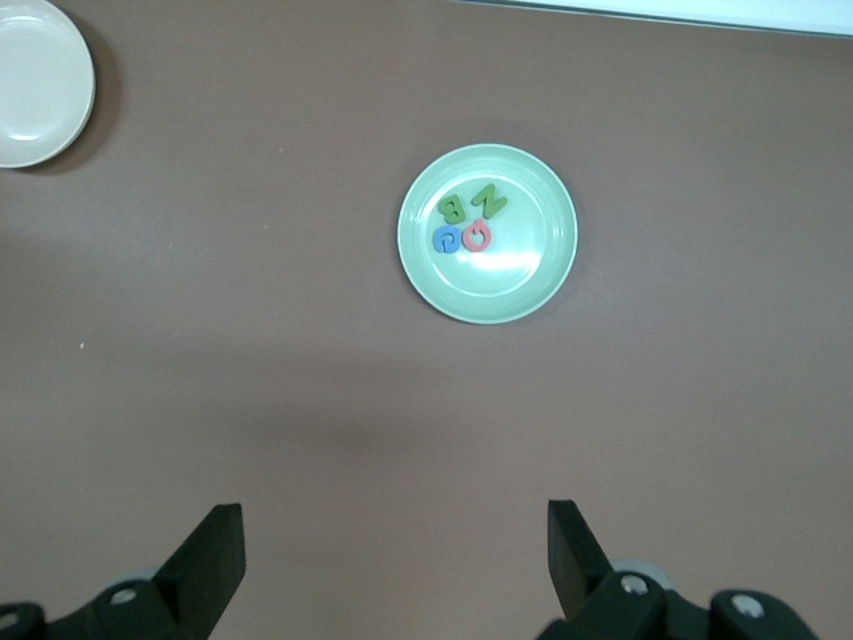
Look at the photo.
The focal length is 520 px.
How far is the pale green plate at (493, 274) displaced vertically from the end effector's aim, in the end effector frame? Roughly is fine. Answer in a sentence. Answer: In the wrist view, the vertical jog that puts the tool tip in line with the pale green plate is 65 mm up.
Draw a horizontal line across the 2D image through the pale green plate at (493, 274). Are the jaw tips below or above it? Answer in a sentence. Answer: In the 2D image, the jaw tips are below the pale green plate at (493, 274).
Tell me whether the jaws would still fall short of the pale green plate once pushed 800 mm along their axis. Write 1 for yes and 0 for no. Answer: 0
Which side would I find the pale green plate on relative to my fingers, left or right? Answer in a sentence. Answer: To reach the pale green plate, the hand has to go right.
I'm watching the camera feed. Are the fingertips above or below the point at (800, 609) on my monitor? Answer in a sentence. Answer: The fingertips appear above the point at (800, 609) in the photo.
